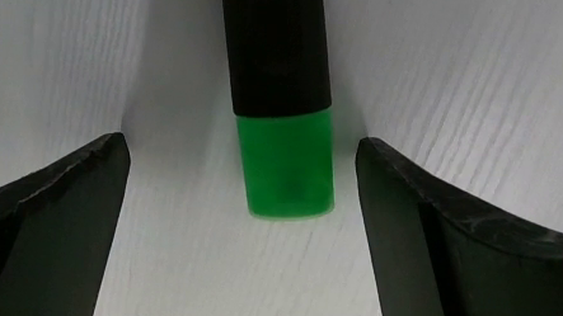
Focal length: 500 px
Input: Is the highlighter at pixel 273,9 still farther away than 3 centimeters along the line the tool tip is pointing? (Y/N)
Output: N
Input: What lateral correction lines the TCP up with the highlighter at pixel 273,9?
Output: Right by 0.9 centimeters
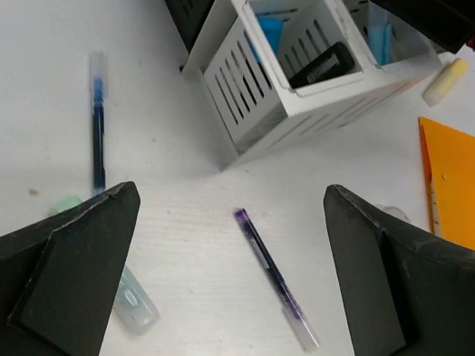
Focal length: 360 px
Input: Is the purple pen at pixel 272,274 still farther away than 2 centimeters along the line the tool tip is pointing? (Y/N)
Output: Y
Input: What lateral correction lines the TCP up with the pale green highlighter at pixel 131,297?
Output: Left by 7.9 centimeters
